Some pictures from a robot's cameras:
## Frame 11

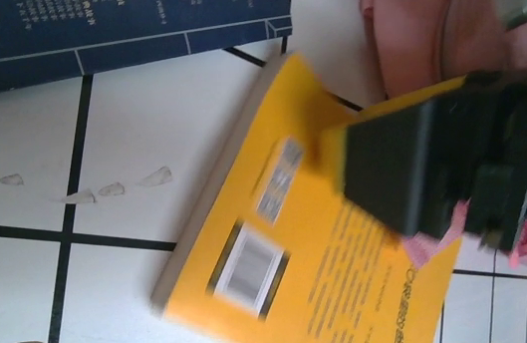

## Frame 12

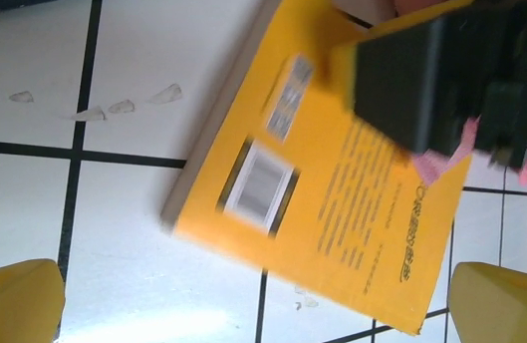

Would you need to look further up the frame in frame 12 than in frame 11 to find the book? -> yes
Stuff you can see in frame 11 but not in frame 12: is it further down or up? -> up
